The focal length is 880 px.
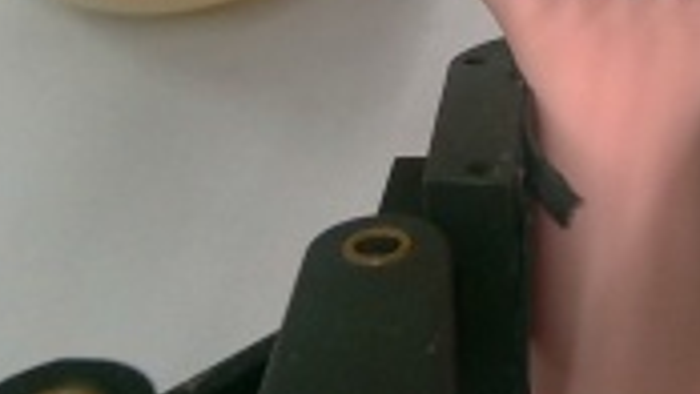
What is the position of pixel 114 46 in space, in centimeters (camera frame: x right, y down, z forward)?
(-5.2, -3.5, 21.1)

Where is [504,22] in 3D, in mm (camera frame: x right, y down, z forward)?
(17, -19, 92)

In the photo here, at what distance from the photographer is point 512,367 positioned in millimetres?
80

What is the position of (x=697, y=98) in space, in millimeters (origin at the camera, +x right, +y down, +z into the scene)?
(36, -10, 87)

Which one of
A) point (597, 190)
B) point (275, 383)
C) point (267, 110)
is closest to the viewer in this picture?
point (275, 383)

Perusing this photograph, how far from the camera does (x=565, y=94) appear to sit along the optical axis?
0.089 metres

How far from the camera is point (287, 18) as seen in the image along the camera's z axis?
20.4cm

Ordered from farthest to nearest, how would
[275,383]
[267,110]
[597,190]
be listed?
[267,110]
[597,190]
[275,383]

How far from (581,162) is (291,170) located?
0.107 meters

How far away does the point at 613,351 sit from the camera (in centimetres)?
8.9

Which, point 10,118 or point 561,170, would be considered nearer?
point 561,170

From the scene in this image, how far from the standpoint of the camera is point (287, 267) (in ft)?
0.599

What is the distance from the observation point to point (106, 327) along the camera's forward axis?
7.39 inches

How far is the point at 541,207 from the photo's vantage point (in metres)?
0.090

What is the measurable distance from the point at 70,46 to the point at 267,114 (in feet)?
0.170

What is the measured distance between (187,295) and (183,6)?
0.202 feet

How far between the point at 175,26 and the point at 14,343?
0.243ft

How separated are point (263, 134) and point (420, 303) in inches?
5.12

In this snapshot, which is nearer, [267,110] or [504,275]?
[504,275]

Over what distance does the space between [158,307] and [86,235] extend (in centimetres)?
2.4

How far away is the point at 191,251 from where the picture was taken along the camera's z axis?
189 mm

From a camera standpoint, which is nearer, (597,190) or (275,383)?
(275,383)

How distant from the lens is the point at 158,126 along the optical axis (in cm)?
20.1
